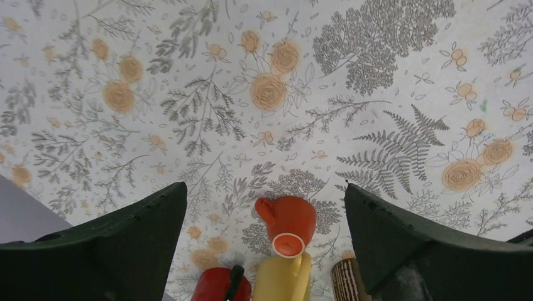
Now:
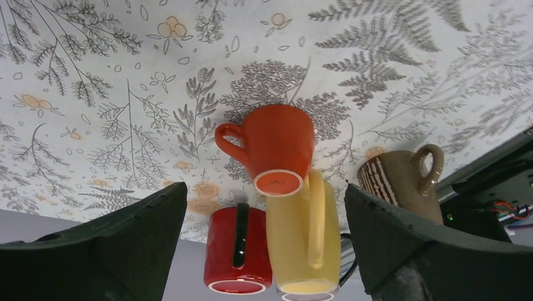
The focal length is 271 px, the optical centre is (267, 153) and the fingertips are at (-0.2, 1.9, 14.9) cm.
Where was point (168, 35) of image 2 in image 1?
[261, 138]
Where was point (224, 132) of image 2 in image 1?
[262, 202]
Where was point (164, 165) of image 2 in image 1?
[201, 213]
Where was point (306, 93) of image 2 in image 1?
[319, 197]
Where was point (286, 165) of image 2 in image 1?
[298, 234]
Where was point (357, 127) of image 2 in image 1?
[342, 231]
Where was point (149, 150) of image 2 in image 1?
[200, 197]
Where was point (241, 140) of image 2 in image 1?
[270, 212]
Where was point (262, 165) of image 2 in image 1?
[283, 228]
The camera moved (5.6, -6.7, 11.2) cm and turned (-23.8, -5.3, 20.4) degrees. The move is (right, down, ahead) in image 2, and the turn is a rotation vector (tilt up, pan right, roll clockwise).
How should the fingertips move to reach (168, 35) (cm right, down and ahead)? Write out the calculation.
Match in image 1: (261, 138)
Lens distortion: small
With the camera's turn undone = (261, 138) rotated by (23.8, 5.3, -20.4) degrees = (260, 16)
Disparity in x = 260 − 168 = 92 px
Pixels from centre = 260 − 267 = -7 px
Depth = (focal length × move right − pixels from centre × move ahead) / disparity = (271 × 5.6 − (-7) × 11.2) / 92 = (1517.6 − (-78.4)) / 92 = 1596 / 92 = 17.3 cm
Right of the camera ≈ -6.5 cm
Down from the camera ≈ -7.7 cm
Offset = (right, down, depth) − fingertips = (-6.5, -7.7, 17.3) − (-0.2, 1.9, 14.9) = (-6.3, -9.6, 2.4) cm
Between the fingers? no
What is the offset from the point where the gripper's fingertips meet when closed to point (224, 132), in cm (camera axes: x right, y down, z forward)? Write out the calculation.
Match in image 1: (262, 202)
Lens distortion: small
With the camera's turn undone = (262, 202) rotated by (23.8, 5.3, -20.4) degrees = (284, 84)
Disparity in x = 284 − 224 = 60 px
Pixels from centre = 284 − 267 = 17 px
Depth = (focal length × move right − pixels from centre × move ahead) / disparity = (271 × 5.6 − 17 × 11.2) / 60 = (1517.6 − 190.4) / 60 = 1327.2 / 60 = 22.1 cm
Right of the camera = (x − centre x) × depth / focal length = (224 − 267) × 22.1 / 271 = -3.5 cm
Down from the camera = (y − centre y) × depth / focal length = (132 − 153) × 22.1 / 271 = -1.7 cm
Offset = (right, down, depth) − fingertips = (-3.5, -1.7, 22.1) − (-0.2, 1.9, 14.9) = (-3.3, -3.6, 7.2) cm
Between the fingers? no
